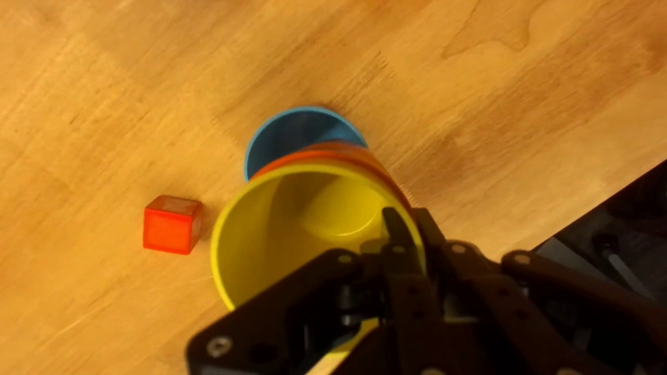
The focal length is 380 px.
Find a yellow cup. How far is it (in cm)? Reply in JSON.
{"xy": [304, 210], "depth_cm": 23.1}
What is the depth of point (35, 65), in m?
0.287
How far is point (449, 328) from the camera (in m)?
0.091
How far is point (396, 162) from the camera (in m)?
0.317
